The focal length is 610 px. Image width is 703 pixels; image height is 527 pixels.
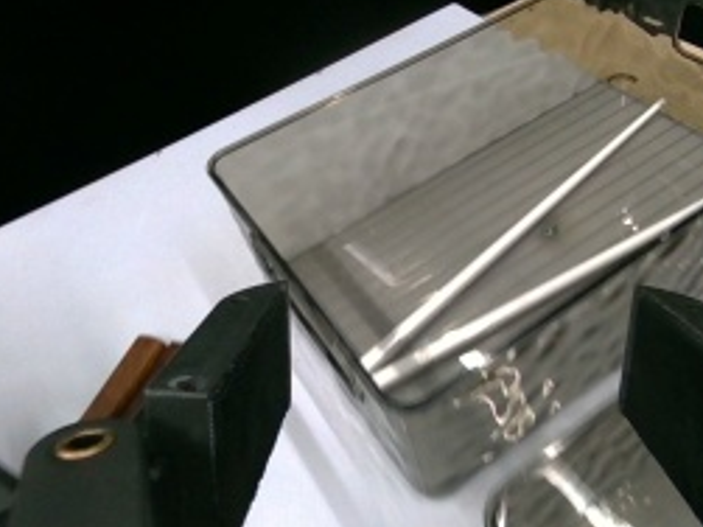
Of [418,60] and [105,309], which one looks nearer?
[418,60]

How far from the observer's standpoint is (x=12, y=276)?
36.1 centimetres

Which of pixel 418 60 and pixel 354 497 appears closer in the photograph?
pixel 354 497

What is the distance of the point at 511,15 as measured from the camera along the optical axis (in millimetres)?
308

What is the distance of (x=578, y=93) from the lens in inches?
14.38

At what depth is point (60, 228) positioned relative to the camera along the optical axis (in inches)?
14.99

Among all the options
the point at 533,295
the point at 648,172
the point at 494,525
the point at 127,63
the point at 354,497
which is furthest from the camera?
the point at 127,63

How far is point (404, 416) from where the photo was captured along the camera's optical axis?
0.169 metres

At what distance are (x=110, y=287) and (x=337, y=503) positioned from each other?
0.181m

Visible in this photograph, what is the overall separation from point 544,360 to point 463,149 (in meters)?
0.177

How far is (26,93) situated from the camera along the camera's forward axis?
0.493 m

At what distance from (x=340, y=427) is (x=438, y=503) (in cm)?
5.3

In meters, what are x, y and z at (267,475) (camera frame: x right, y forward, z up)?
(-0.034, 0.247, -0.086)

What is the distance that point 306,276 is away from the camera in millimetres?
314

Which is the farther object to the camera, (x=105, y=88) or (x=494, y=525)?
(x=105, y=88)

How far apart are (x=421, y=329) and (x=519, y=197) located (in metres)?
0.096

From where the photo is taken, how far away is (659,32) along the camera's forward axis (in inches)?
13.09

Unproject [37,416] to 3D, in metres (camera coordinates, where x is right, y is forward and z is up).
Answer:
(-0.146, 0.292, -0.072)

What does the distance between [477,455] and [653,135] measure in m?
0.217

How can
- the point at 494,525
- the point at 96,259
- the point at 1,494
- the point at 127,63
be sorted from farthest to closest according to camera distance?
the point at 127,63 > the point at 96,259 > the point at 1,494 > the point at 494,525

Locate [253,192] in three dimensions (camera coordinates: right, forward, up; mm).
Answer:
(-45, 289, 33)

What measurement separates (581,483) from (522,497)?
38mm

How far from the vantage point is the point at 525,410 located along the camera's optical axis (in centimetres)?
21.4
